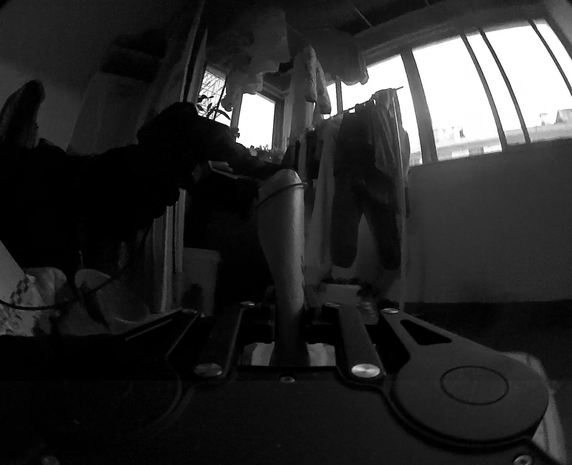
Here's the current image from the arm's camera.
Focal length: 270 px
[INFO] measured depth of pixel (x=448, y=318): 51 inches
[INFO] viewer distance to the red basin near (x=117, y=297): 34 inches
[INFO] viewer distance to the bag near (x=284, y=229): 5 inches
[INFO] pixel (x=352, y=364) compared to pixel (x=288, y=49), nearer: pixel (x=352, y=364)
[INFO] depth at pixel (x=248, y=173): 9 inches
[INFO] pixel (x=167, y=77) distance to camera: 46 inches
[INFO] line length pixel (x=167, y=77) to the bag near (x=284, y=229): 59 inches
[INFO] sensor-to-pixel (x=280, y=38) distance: 57 inches
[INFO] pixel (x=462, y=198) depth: 56 inches
